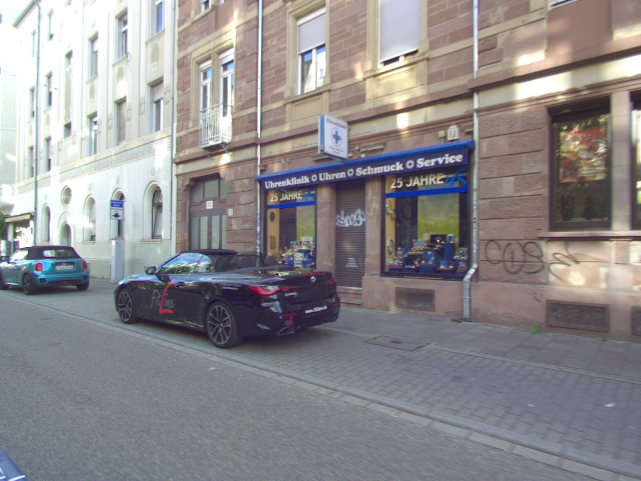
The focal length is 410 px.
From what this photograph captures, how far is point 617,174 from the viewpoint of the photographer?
20.3 ft

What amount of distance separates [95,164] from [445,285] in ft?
55.6

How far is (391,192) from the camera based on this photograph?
901cm

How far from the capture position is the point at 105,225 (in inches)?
690

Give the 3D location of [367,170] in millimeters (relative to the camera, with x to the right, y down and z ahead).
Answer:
(993, -1451, 8746)

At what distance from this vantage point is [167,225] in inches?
559

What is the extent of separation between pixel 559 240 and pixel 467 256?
1601 millimetres

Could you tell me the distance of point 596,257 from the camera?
20.3 ft

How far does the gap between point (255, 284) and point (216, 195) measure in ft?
32.3

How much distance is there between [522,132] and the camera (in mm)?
6834

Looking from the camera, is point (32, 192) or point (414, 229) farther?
point (32, 192)

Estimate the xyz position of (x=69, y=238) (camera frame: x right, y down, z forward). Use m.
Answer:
(-13.20, -0.11, 21.19)

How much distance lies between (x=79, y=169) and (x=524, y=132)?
1979cm

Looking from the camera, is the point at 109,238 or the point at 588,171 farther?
the point at 109,238

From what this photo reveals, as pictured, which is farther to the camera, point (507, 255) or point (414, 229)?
point (414, 229)

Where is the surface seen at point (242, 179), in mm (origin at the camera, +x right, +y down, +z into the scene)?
(-2189, -1649, 11386)

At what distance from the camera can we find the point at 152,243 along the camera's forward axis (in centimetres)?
1474

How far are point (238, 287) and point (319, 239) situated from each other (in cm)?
452

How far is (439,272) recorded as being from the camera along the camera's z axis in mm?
8284

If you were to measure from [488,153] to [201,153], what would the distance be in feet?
28.1

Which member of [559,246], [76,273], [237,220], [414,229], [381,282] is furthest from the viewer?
[76,273]

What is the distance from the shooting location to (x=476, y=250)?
24.3 ft

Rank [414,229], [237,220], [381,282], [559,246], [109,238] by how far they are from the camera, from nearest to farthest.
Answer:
1. [559,246]
2. [381,282]
3. [414,229]
4. [237,220]
5. [109,238]
